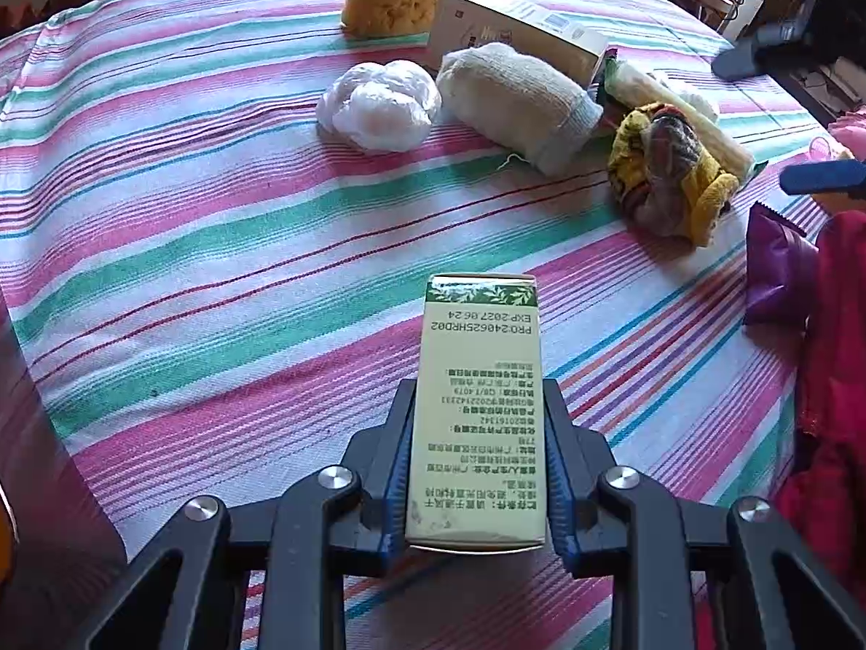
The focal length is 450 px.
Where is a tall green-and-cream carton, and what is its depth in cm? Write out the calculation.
Location: (480, 405)
Endpoints: (413, 411), (543, 414)
Size in the image = √((543 − 413)² + (414 − 411)²) = 130 px
Actual size ≈ 2.9 cm
Depth = focal length × actual size ÷ size in the image = 450 × 2.9 ÷ 130 = 10.0 cm
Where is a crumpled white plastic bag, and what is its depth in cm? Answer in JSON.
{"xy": [376, 103], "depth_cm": 16.3}
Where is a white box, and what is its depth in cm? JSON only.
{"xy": [522, 34], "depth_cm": 22.1}
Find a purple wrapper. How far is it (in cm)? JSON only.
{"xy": [775, 275], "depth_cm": 18.3}
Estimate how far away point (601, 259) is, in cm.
19.3
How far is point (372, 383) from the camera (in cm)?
13.1
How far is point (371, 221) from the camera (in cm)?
16.9
